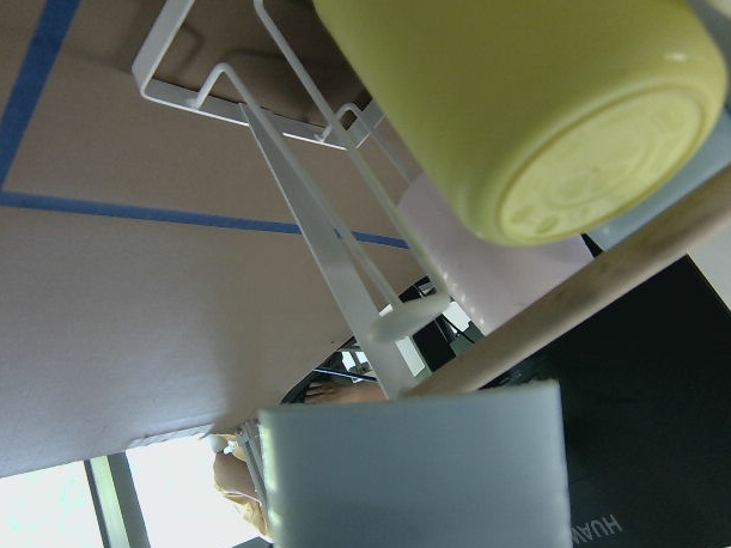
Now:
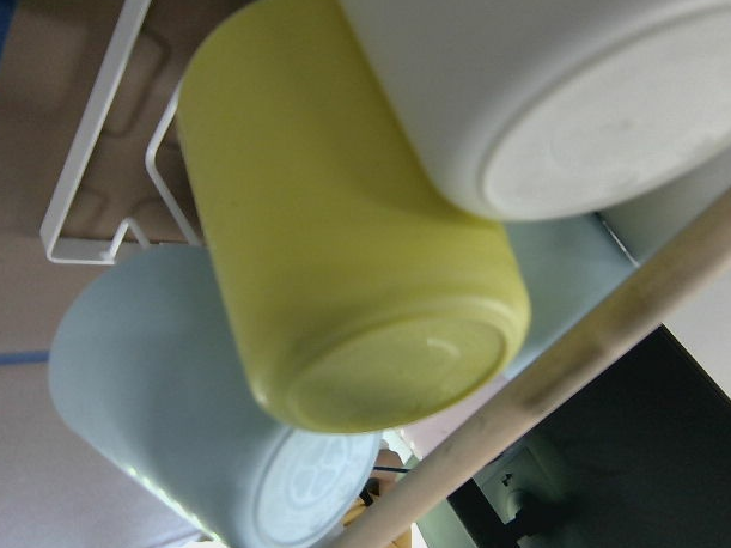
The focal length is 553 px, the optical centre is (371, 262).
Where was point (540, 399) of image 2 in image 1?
[667, 235]
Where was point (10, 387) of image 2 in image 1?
[75, 239]
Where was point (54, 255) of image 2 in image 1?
[147, 93]
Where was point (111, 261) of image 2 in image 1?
[198, 110]
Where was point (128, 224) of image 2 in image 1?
[223, 70]
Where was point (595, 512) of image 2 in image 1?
[598, 436]
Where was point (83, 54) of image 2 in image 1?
out of view
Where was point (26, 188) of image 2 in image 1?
[130, 15]
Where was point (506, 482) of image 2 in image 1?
hidden
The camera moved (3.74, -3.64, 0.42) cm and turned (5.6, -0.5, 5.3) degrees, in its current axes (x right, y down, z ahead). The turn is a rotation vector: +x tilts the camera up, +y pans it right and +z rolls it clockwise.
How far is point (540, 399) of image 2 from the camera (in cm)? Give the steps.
Same point in image 1: (667, 235)
Lens distortion: small
Without the rotation = (667, 235) rotated by (-5.6, 0.5, -5.3) degrees = (671, 261)
Shift in y = 261 - 399 = -138 px
Pixels from centre = 261 - 262 = -1 px
Depth = (focal length * move down - pixels from centre * move ahead) / shift = (553 * (-3.64) - (-1) * 0.42) / (-138) = (-2012.92 - (-0.42)) / (-138) = -2012.5 / (-138) = 14.6 cm
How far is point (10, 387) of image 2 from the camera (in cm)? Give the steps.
Same point in image 1: (75, 239)
Lens distortion: small
Without the rotation = (75, 239) rotated by (-5.6, 0.5, -5.3) degrees = (82, 320)
Shift in x = 82 - 10 = 72 px
Pixels from centre = 82 - 371 = -289 px
Depth = (focal length * move right - pixels from centre * move ahead) / shift = (553 * 3.74 - (-289) * 0.42) / 72 = (2068.22 - (-121.38)) / 72 = 2189.6 / 72 = 30.4 cm
